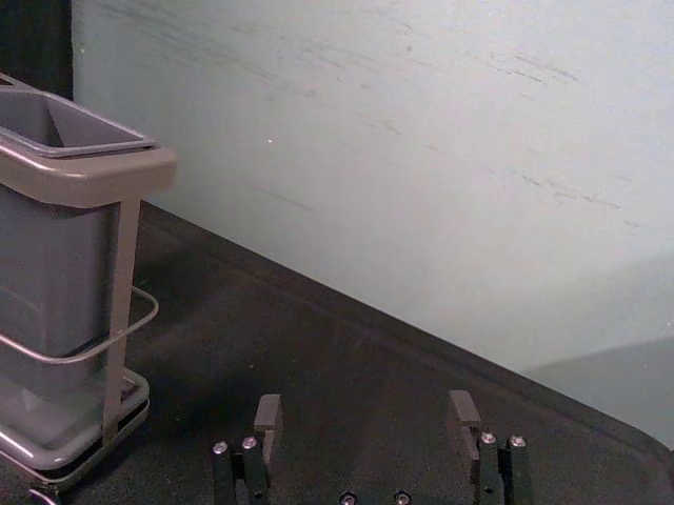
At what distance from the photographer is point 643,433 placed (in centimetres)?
37.8

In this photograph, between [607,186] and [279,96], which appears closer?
[607,186]

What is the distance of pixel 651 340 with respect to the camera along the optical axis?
0.628 metres

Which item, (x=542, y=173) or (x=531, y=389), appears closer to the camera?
(x=531, y=389)

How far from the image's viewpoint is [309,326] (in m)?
0.363

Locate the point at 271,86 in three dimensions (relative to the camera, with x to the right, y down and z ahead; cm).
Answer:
(-10.7, -27.4, 67.8)

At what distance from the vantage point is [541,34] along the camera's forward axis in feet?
1.775

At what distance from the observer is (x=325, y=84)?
0.651m

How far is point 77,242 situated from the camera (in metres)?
0.154

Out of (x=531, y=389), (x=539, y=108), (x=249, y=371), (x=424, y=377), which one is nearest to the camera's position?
(x=249, y=371)

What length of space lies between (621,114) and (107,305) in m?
0.634

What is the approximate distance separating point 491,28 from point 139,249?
0.524m

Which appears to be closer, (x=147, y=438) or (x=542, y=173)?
(x=147, y=438)

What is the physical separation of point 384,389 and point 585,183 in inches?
18.05

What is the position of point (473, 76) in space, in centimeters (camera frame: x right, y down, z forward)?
(19.4, -25.1, 58.3)

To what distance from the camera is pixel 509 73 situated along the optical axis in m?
0.568

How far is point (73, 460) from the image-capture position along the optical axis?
0.196 metres

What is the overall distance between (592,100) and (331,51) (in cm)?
37.4

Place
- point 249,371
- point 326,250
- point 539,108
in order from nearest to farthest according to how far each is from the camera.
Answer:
point 249,371
point 539,108
point 326,250

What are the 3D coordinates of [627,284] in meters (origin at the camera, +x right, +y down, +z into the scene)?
(0.433, 0.046, 0.612)

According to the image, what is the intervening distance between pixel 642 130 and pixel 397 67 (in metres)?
0.340

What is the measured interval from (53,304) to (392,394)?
9.47 inches

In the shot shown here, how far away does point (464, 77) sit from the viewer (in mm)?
587
